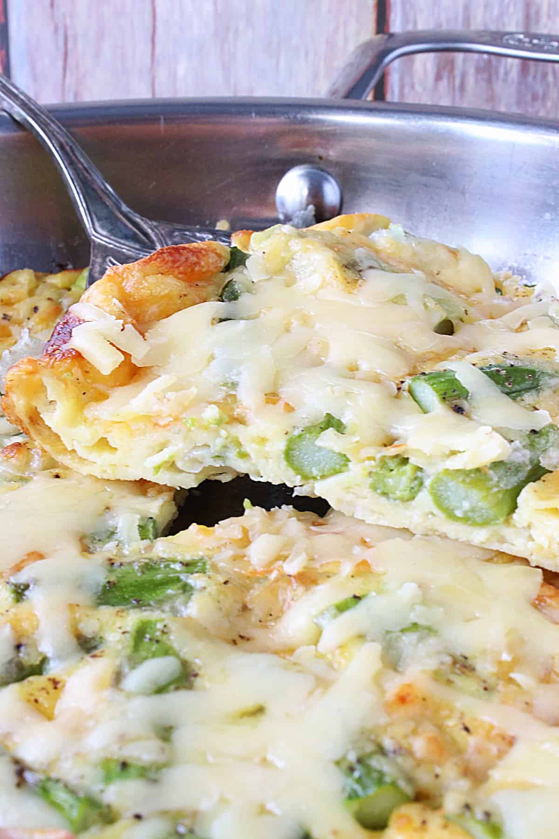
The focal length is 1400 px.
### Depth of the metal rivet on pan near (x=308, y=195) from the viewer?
403 mm

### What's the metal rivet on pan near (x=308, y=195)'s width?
17 mm

